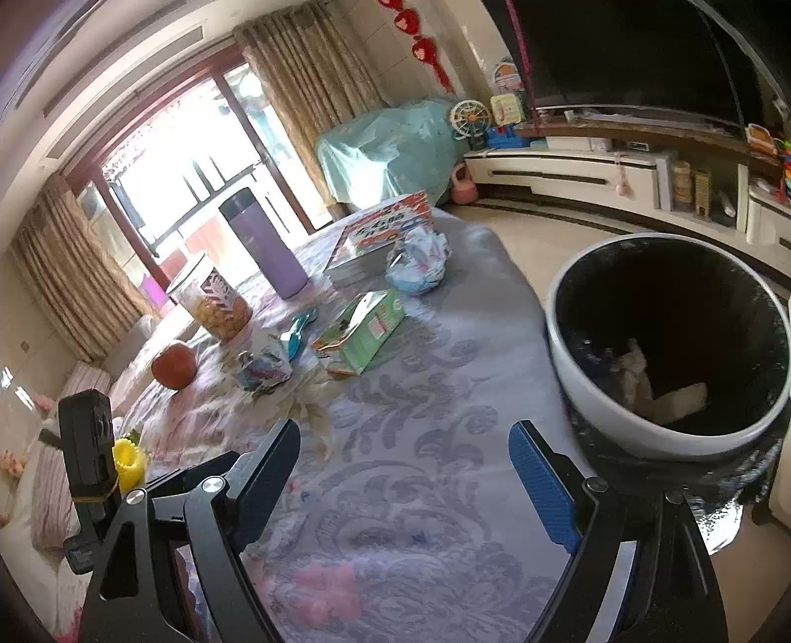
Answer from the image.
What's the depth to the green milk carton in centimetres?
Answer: 24.5 cm
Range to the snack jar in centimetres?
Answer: 38.6 cm
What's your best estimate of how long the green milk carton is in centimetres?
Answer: 8.7 cm
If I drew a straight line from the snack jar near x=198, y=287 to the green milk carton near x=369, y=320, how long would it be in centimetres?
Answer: 32.4 cm
